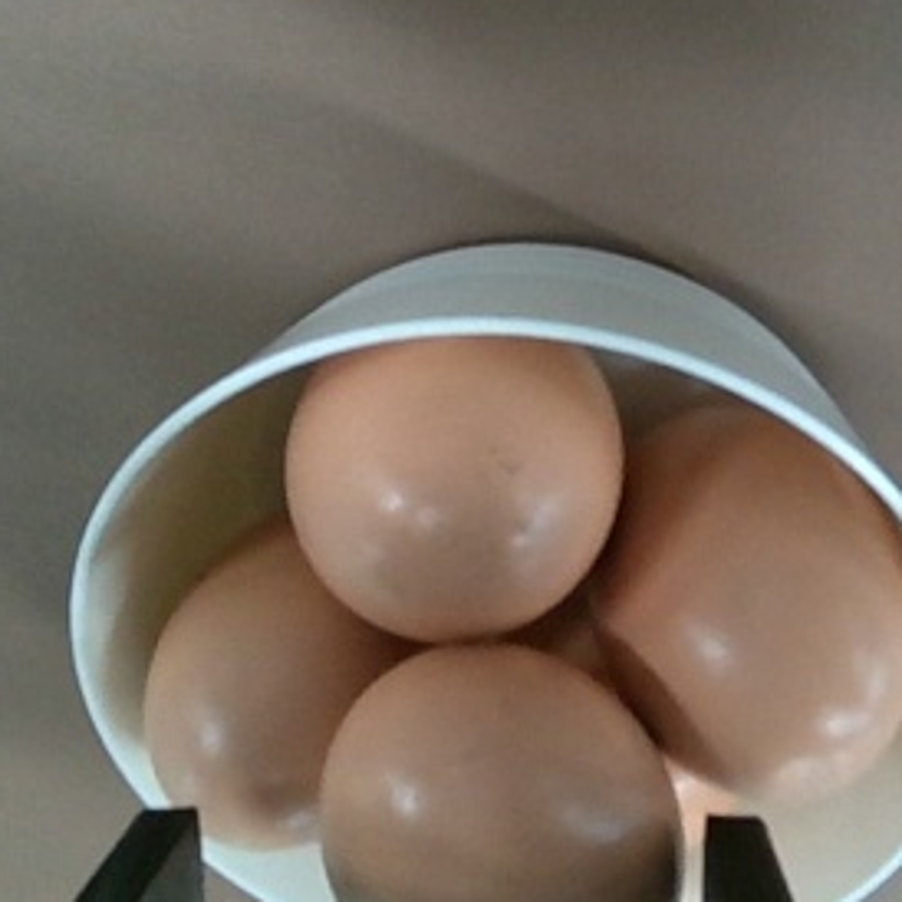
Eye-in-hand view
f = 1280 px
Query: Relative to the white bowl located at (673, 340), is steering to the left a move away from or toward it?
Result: away from
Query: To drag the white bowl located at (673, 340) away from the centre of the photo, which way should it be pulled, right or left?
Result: right
